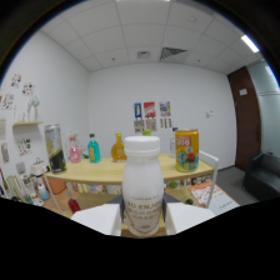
The vector from the white bottle near (143,184) to the desk near (94,174) has a length of 0.2 m.
From the viewpoint of this photo, the white bottle near (143,184) is 0.1 m away.
As the crow flies, the spot at (213,147) to the spot at (190,83) is 1.5 m.
A string stretched from the spot at (189,93) to the spot at (90,56) would measure 2.1 m.
The distance from the camera to the spot at (210,128) is 2.0 m.
From where the picture was taken, the spot at (189,93) is about 1.9 m away.
By my estimate, the spot at (162,151) is 2.1 m from the camera.
